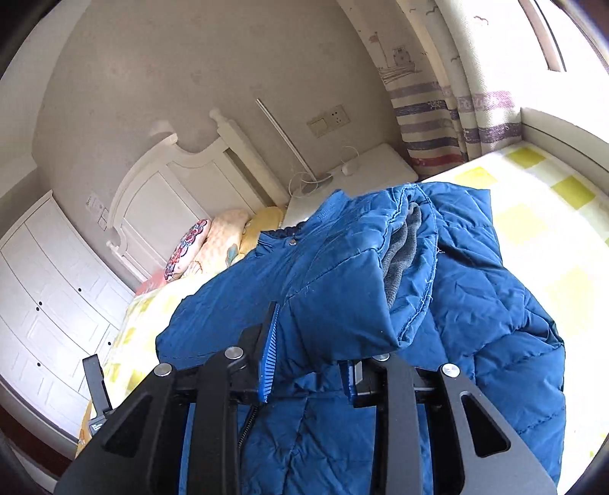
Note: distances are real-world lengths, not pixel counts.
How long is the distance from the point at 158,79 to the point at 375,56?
1001 millimetres

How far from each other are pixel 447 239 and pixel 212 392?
199 mm

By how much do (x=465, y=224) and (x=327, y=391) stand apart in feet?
0.62

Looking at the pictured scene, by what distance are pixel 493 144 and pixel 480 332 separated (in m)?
0.34

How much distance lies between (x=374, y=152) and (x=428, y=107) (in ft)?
1.24

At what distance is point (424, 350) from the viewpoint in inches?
5.32

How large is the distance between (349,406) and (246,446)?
0.11m

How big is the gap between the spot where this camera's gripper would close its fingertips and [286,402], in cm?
10.4

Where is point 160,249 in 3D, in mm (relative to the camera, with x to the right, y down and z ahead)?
(-1010, -15, 1384)

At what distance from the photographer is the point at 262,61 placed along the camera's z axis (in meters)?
0.73

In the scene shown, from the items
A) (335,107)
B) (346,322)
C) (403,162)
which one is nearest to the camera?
(346,322)

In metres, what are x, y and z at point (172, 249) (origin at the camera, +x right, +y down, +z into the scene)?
(-0.887, -0.015, 1.371)

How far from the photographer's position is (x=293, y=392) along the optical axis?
0.17 meters

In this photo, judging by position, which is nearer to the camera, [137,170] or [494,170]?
[494,170]

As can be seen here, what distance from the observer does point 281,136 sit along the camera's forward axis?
94.4cm

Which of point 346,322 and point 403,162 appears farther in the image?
point 403,162

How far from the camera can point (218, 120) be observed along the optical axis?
0.86 m

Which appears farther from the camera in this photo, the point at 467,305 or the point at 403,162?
the point at 403,162

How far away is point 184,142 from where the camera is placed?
960 mm

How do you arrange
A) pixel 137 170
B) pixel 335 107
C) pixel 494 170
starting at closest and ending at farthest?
pixel 494 170 → pixel 335 107 → pixel 137 170

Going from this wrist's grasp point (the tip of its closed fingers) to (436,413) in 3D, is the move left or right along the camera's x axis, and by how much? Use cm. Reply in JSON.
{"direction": "right", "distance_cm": 4.1}

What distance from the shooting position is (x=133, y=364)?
371mm

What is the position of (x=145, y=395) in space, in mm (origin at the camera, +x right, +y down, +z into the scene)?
(-50, 45, 50)

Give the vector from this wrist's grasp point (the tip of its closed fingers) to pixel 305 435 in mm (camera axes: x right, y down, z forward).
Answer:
(-3, 102, 8)

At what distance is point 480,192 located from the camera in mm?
206

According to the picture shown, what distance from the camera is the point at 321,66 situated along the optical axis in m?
0.73

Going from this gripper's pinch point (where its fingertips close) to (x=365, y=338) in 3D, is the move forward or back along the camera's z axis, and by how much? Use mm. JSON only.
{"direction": "back", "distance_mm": 49}
